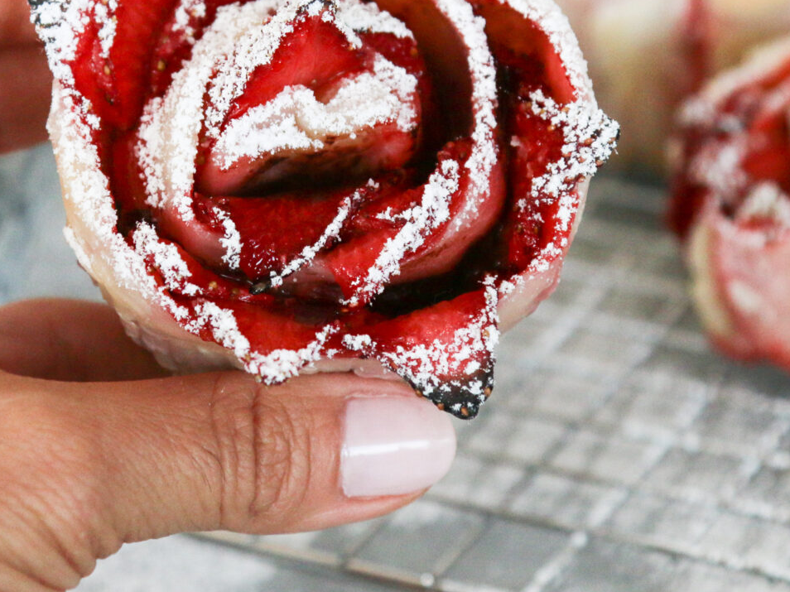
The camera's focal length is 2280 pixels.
Is the strawberry rose pastry seen at [317, 148] in excess of 200 millimeters from the lens? Yes or no? Answer: Yes.
Can you tell me whether the surface at [9, 101] or the surface at [478, 24] is closer to the camera? Answer: The surface at [478, 24].
How far is the surface at [205, 212] located from the strawberry rose pastry seen at [317, 148]? Answer in millimeters. Answer: Approx. 16 millimeters.
